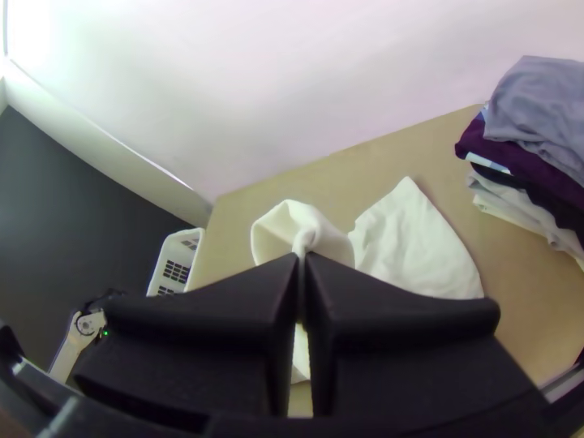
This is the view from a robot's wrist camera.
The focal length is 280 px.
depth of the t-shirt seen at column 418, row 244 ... 40.2 cm
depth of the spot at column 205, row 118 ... 80.4 cm
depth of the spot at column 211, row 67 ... 61.6 cm
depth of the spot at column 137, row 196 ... 159.1 cm
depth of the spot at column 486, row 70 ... 43.2 cm
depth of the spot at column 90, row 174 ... 136.9 cm
